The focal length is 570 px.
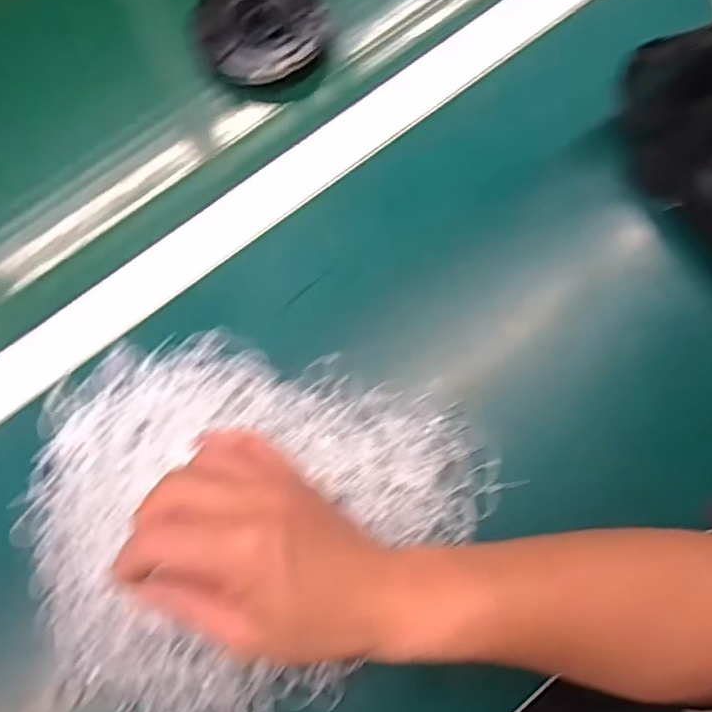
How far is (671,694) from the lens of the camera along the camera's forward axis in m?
0.244

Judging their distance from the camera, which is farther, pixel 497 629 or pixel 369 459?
pixel 369 459

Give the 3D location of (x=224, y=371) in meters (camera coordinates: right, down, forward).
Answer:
(-0.086, 0.013, 0.372)

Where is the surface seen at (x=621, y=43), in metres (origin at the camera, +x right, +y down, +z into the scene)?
(0.209, -0.240, 0.475)

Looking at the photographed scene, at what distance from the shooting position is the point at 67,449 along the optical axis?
35.7 centimetres

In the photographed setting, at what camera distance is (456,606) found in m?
0.252

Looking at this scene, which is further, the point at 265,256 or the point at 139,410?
the point at 265,256

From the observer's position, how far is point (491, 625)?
9.89 inches

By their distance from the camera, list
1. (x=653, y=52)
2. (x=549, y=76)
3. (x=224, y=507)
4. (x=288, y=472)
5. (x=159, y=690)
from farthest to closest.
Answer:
1. (x=549, y=76)
2. (x=653, y=52)
3. (x=159, y=690)
4. (x=288, y=472)
5. (x=224, y=507)

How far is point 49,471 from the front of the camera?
355 millimetres

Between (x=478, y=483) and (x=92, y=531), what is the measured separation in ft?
0.784

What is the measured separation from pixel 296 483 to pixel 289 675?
0.141 m

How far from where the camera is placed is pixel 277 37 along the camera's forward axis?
0.462m

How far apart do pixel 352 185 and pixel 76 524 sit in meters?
0.305

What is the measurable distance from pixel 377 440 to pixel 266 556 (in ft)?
0.459

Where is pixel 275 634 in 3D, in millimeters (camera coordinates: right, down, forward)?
(-34, 119, 227)

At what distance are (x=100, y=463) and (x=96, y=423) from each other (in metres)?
0.028

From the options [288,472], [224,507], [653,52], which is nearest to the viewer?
[224,507]

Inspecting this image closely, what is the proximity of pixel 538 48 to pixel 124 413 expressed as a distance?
42.2cm

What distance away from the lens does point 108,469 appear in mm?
342

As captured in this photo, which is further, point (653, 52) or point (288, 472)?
point (653, 52)

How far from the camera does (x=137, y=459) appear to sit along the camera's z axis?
342mm

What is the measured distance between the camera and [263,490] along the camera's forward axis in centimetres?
25.2
